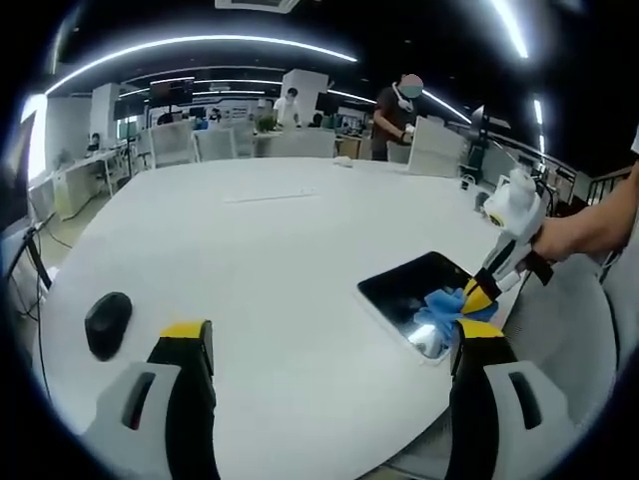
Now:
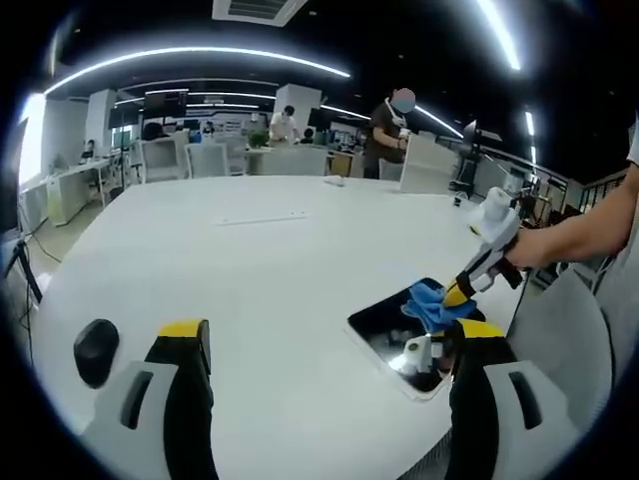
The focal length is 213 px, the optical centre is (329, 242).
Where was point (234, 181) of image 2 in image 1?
[242, 163]
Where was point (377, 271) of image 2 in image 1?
[386, 244]
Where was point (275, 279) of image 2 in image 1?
[286, 249]
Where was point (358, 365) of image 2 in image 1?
[368, 329]
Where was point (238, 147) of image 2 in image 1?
[245, 132]
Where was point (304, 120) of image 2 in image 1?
[310, 104]
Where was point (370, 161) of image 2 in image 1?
[378, 144]
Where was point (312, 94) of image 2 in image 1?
[318, 79]
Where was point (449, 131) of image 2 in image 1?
[458, 117]
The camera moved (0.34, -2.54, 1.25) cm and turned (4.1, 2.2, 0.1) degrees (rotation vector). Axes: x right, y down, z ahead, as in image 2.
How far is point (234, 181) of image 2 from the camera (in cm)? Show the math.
Match in image 1: (242, 163)
Lens distortion: too large to triangulate
Depth by eye: about 102.6 cm
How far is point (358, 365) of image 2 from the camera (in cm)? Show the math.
Match in image 1: (368, 329)
Lens distortion: too large to triangulate
Depth by eye: about 23.3 cm
